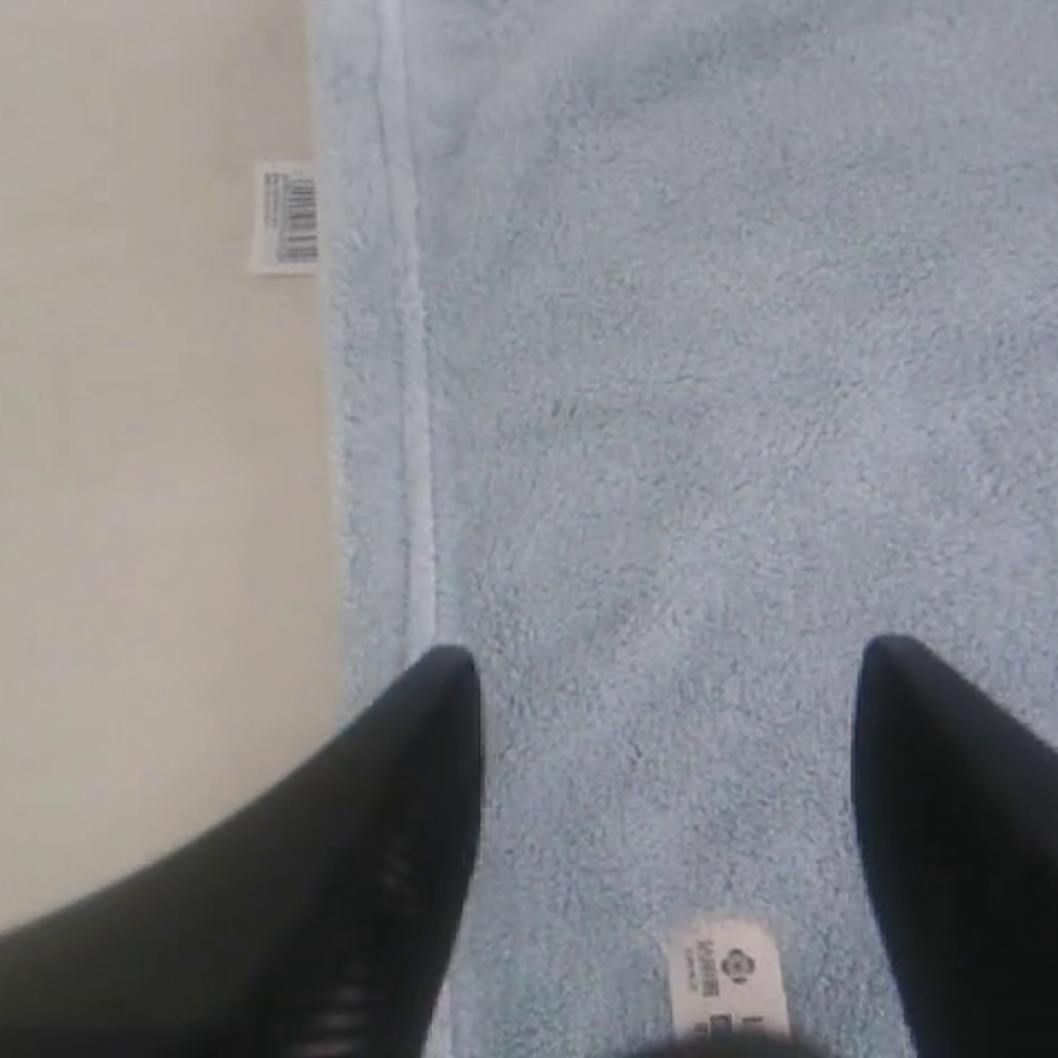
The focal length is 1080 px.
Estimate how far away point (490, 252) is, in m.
0.256
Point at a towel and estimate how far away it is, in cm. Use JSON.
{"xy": [895, 373], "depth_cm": 22.6}
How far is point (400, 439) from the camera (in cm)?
24.8
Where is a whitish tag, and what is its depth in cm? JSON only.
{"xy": [726, 979], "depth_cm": 20.3}
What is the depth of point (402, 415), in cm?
25.0
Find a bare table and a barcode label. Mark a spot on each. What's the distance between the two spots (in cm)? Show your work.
Bare table: at (124, 552), depth ≈ 25.7 cm
Barcode label: at (283, 214), depth ≈ 27.4 cm
Gap in the image plane ≈ 8.9 cm
Depth gap = 27.4 − 25.7 = 1.7 cm
Straight-line distance = √(gap in the image plane² + depth gap²) = √(8.9² + 1.7²) = 9.1 cm
